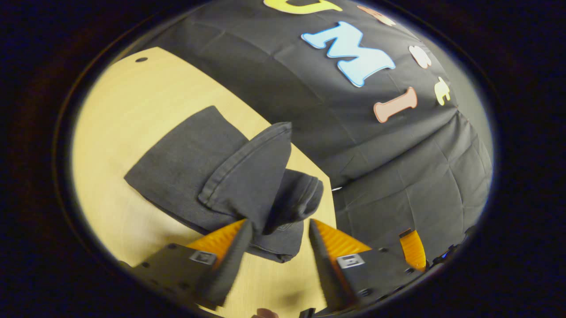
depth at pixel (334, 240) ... 9 cm
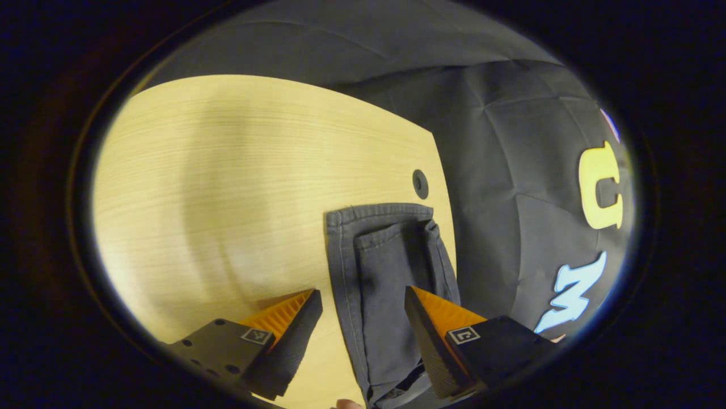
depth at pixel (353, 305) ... 17 cm
